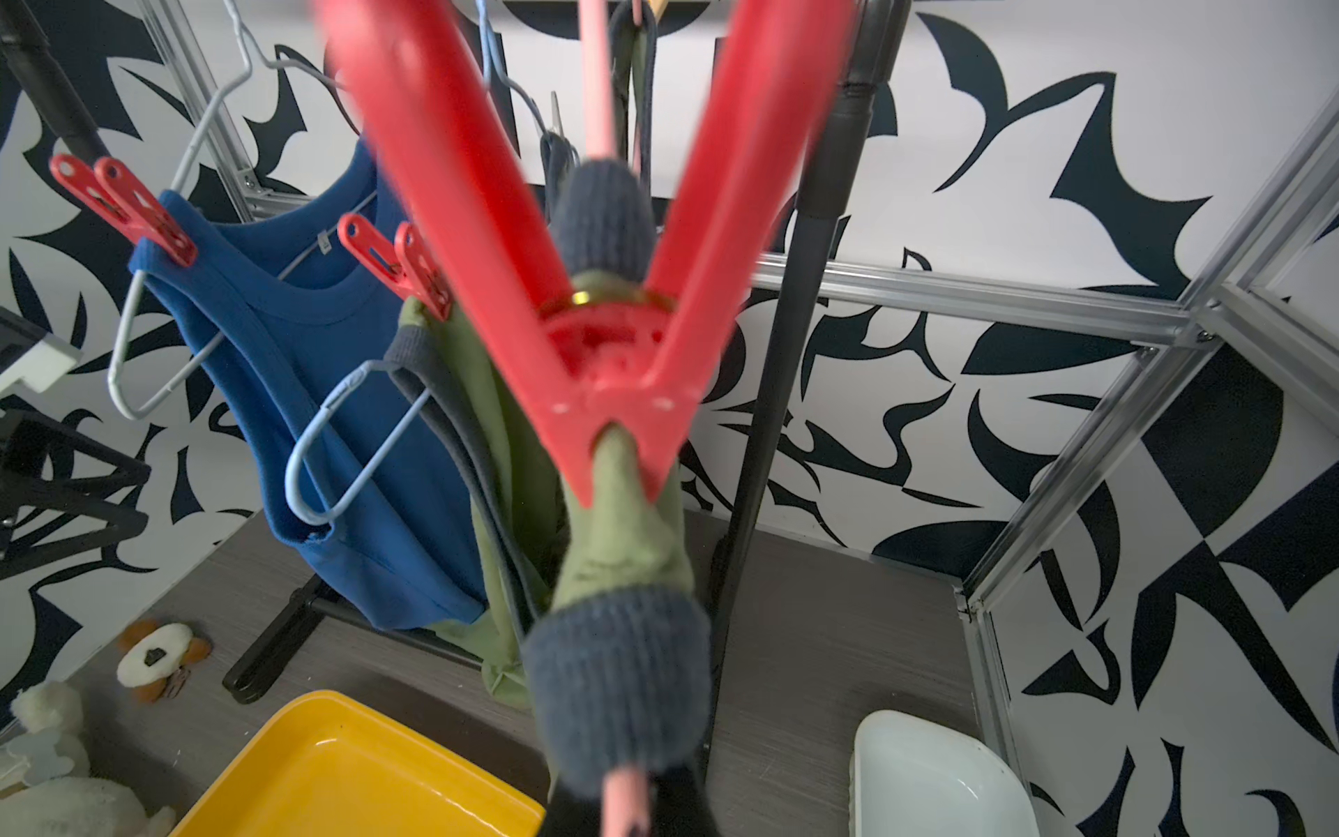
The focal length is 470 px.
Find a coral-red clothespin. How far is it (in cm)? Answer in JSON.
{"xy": [114, 193], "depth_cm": 20.6}
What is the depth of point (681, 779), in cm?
6.4
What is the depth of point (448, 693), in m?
0.587
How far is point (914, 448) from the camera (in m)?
0.620
